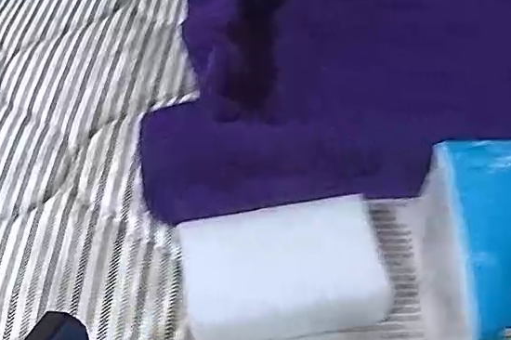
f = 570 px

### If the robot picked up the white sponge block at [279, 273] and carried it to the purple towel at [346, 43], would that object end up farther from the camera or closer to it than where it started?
farther

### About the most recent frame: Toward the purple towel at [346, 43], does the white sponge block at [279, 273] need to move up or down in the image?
up

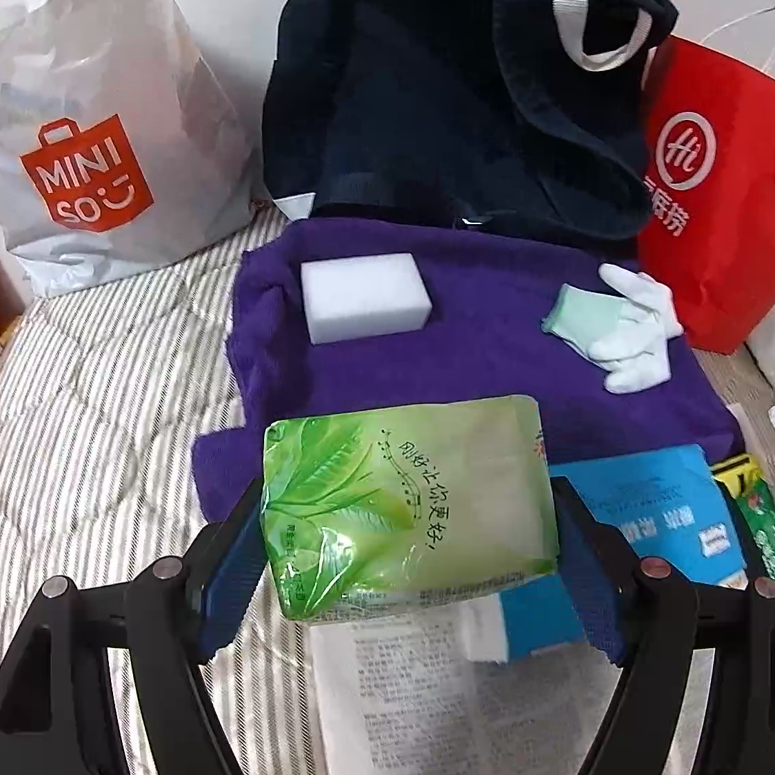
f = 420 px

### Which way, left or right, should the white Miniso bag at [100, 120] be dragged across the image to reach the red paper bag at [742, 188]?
right

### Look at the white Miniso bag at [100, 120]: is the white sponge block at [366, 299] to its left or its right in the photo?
right

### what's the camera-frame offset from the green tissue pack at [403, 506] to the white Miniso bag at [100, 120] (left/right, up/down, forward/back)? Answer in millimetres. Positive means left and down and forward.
+189, -186, +78

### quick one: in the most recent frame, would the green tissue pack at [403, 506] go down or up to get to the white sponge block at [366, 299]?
up

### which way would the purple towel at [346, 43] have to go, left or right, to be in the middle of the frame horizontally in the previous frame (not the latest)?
left

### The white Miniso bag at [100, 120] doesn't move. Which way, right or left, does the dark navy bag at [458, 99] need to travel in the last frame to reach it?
left

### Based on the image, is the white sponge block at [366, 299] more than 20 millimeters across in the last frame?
Yes

